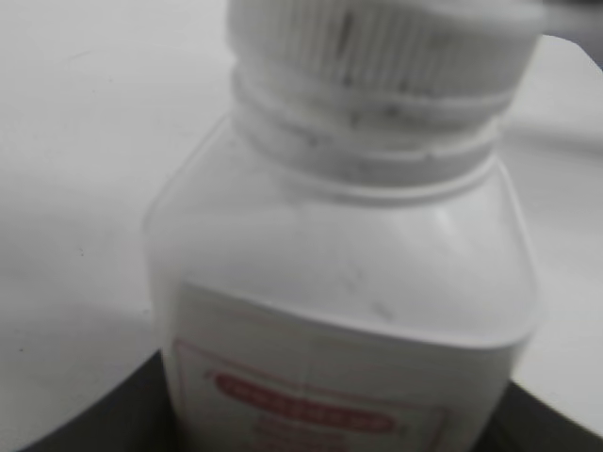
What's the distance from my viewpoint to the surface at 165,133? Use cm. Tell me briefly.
The camera is 26.8 cm from the surface at 165,133.

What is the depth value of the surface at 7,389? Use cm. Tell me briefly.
Looks like 13.2 cm.

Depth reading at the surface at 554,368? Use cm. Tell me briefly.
Around 16.2 cm.

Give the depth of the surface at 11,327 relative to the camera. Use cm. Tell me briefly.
Roughly 15.0 cm.

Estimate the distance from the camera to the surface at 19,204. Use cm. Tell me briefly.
Maybe 20.0 cm.

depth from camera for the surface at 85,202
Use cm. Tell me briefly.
It's about 20.7 cm away.

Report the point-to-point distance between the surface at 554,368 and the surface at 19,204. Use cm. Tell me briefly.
My estimate is 21.9 cm.

